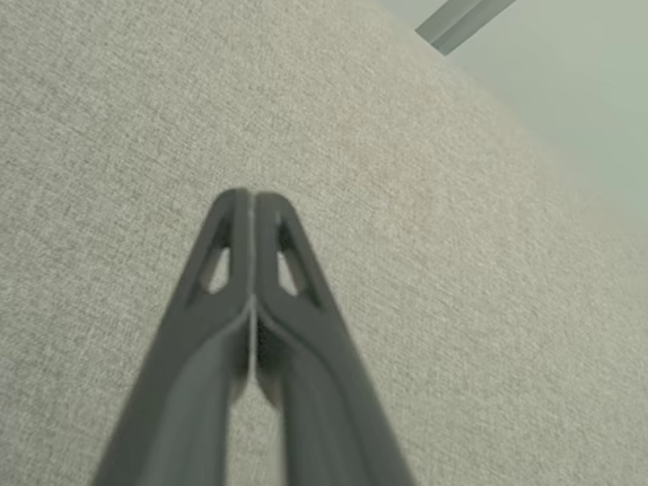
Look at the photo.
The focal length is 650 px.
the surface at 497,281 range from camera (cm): 33.2
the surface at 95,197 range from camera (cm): 19.5
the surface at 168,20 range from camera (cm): 25.6
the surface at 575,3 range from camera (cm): 74.0
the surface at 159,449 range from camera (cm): 6.0
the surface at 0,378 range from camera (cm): 15.7
